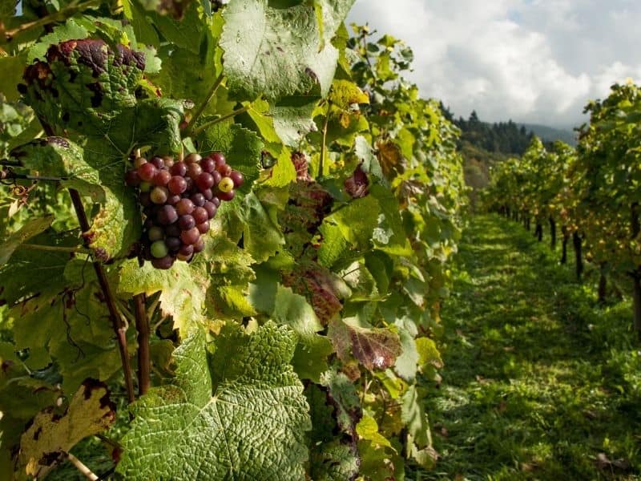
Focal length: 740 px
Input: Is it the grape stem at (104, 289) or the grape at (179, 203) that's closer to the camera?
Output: The grape.
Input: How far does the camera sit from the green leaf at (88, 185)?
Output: About 53.0 cm.
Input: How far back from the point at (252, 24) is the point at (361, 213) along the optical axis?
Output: About 45.6 cm.
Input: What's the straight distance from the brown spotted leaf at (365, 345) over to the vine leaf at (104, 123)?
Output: About 53.2 cm.
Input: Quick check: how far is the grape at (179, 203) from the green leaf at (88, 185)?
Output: About 6.5 cm.
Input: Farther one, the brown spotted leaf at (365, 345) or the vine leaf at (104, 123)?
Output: The brown spotted leaf.
